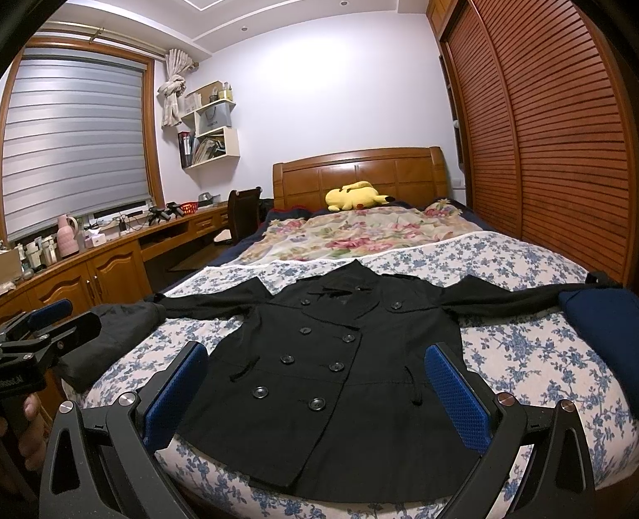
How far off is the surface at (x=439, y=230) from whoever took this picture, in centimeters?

The camera is 110.9 cm from the surface at (x=439, y=230).

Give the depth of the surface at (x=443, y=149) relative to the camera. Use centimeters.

The surface at (x=443, y=149) sits about 183.2 cm away.

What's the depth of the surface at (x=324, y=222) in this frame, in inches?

Its depth is about 67.4 in.

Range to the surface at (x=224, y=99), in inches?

Somewhere near 73.6 in.

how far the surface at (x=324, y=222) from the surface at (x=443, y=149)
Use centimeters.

Around 120.9 cm.

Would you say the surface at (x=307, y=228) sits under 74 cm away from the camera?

Nope.

